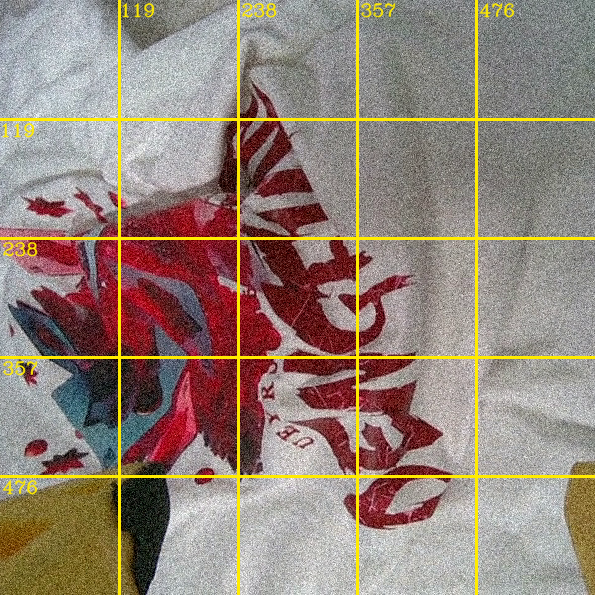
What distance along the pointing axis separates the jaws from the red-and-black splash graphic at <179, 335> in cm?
13.7
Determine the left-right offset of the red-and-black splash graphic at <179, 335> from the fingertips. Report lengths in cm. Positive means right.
-8.9
